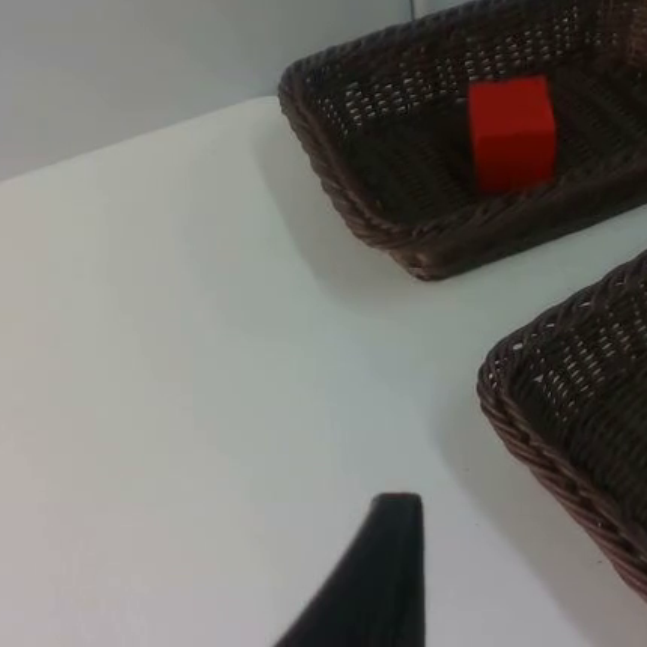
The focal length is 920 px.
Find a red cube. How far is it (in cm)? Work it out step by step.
Position in the image: (513, 134)
Endpoints: (471, 139), (555, 130)
Size in the image = sqrt((555 - 471)**2 + (139 - 130)**2) = 84 px
Physical size ~ 5.1 cm
Depth = focal length * physical size / size in the image = 920 * 5.1 / 84 = 55.9 cm
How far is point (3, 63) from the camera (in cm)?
60.2
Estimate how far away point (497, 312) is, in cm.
55.7
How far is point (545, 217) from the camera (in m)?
0.555
